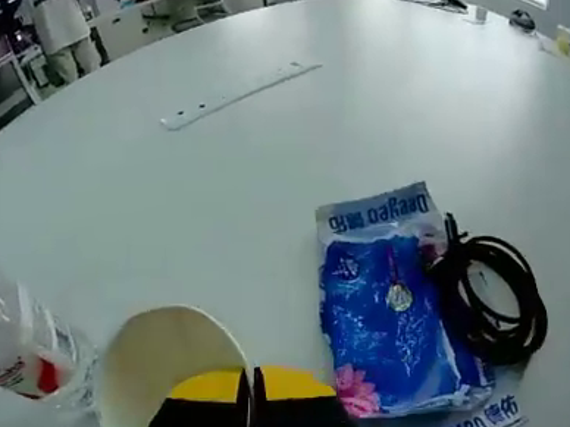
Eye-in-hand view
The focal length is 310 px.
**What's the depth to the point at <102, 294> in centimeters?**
Roughly 23.2 centimeters from the viewpoint.

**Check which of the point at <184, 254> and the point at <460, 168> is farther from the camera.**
The farther one is the point at <460, 168>.

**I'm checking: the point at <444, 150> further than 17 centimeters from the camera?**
yes

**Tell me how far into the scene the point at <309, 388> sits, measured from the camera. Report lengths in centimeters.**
Somewhere near 9.2 centimeters.

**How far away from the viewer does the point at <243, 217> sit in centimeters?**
The camera is 27.8 centimeters from the point at <243, 217>.

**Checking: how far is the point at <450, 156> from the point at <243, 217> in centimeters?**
24.3 centimeters or so.

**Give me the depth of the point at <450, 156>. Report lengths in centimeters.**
Its depth is about 31.8 centimeters.

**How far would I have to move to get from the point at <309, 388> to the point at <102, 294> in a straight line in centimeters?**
Just about 22.0 centimeters.

